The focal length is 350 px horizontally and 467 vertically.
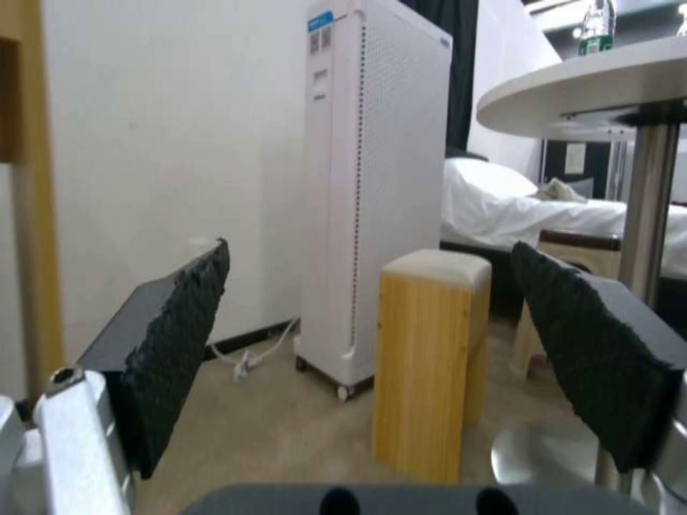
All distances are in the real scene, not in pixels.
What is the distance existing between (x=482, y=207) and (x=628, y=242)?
4.342 ft

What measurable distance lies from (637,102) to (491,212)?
4.734 feet

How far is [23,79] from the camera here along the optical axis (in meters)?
0.467

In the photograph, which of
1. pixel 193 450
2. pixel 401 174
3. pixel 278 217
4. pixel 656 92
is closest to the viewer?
pixel 656 92

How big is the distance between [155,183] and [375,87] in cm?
82.5

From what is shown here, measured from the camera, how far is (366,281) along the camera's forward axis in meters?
1.205

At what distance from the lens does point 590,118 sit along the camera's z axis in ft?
2.464

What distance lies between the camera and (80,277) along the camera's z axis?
1138 mm

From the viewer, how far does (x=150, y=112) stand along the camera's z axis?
1.226 metres

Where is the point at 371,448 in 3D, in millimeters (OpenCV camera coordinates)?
(84, 427, 1023)

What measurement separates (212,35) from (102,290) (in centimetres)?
81.5

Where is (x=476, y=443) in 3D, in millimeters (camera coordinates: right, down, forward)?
(409, 431, 1061)

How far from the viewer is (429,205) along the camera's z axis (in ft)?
4.610

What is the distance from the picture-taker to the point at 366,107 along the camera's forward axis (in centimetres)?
109.1

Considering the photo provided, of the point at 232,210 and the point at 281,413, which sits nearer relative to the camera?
the point at 281,413

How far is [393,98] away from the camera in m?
1.175

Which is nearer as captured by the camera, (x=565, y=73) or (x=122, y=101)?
(x=565, y=73)

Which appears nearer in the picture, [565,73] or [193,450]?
[565,73]

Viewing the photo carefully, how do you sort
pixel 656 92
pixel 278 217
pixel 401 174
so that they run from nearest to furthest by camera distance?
pixel 656 92 < pixel 401 174 < pixel 278 217

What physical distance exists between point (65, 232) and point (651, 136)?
1.574 meters

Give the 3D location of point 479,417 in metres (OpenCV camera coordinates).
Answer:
(0.453, 0.403, 1.151)

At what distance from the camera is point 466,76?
289.1cm

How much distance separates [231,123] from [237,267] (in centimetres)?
46.3
